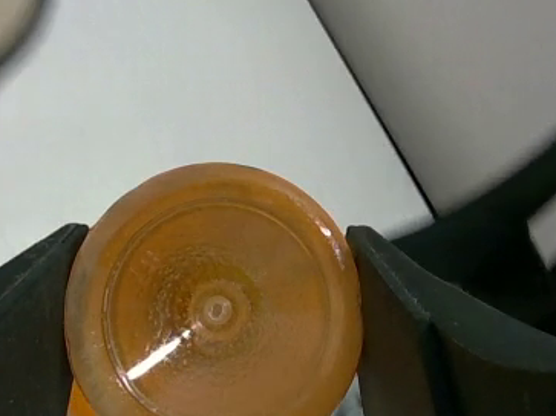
**Question:** Camera distance of the point at <484, 213>?
A: 20.0 cm
B: 29.2 cm
**Answer:** B

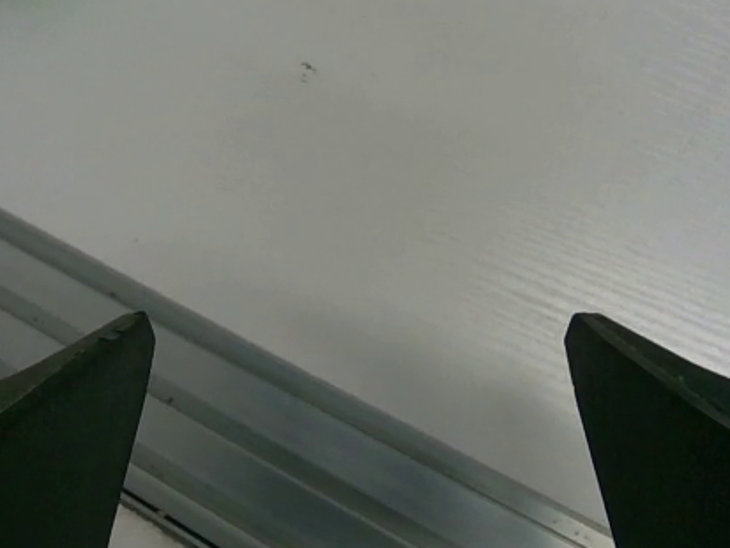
**Question:** Camera distance of the point at <234, 409>?
A: 28.4 cm
B: 49.8 cm
**Answer:** A

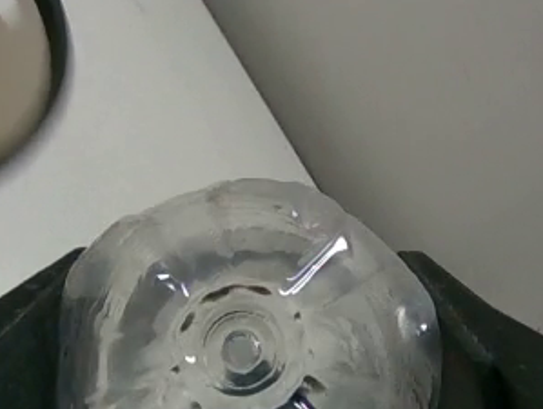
**Question:** Camera distance of the point at <153, 153>?
A: 68.7 cm
B: 31.7 cm
C: 14.7 cm
**Answer:** A

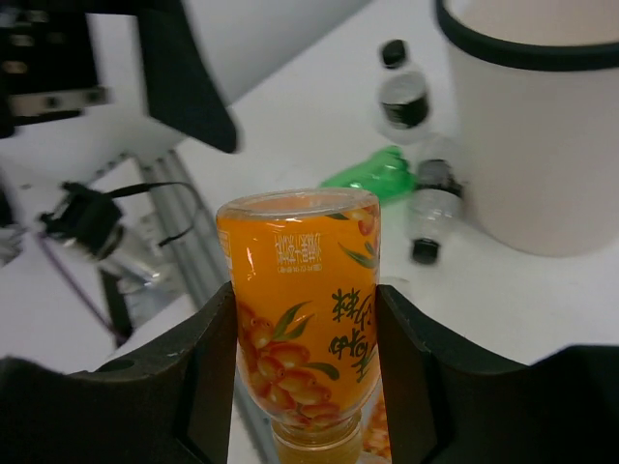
**Question:** Camera distance of the point at <484, 365>?
A: 10.1 cm
B: 7.0 cm
**Answer:** B

